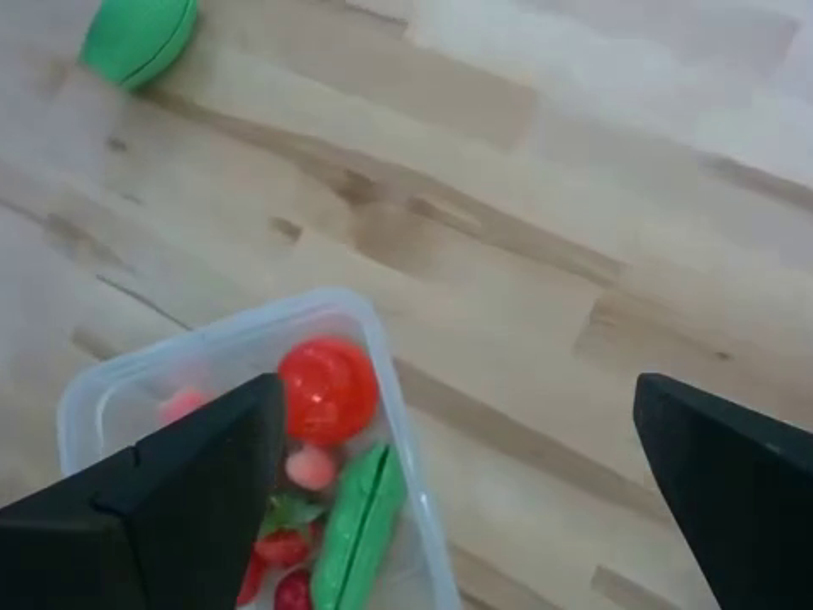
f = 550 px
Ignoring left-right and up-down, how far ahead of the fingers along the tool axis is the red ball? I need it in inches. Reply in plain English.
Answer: Along the gripper's pointing direction, the red ball lies ahead of the fingertips by 5.5 in.
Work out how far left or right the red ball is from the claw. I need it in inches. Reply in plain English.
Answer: The off-center distance of the red ball from the gripper centerline is 2.3 in to the left.
